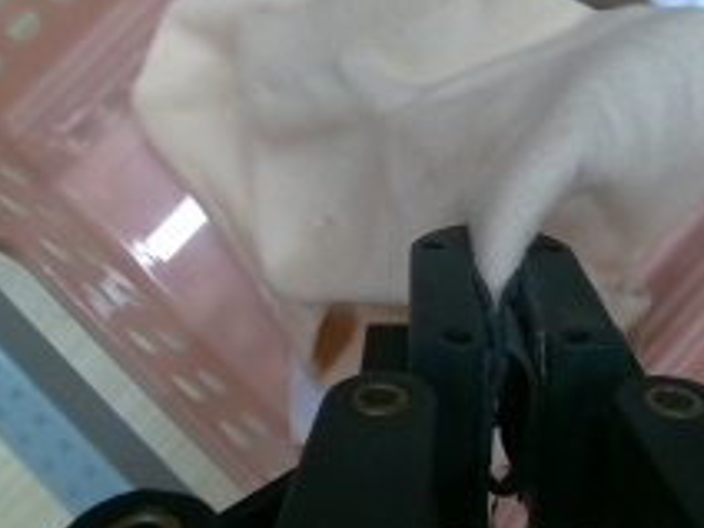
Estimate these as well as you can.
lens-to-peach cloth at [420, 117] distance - 151 millimetres
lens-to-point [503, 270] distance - 105 millimetres
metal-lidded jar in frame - no
